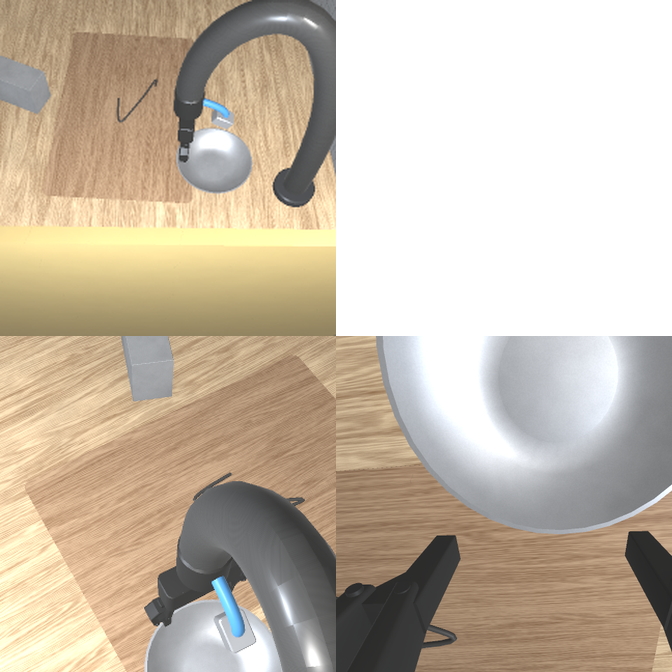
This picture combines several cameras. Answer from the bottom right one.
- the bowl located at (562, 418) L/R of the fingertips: Right.
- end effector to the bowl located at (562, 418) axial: 7 centimeters.
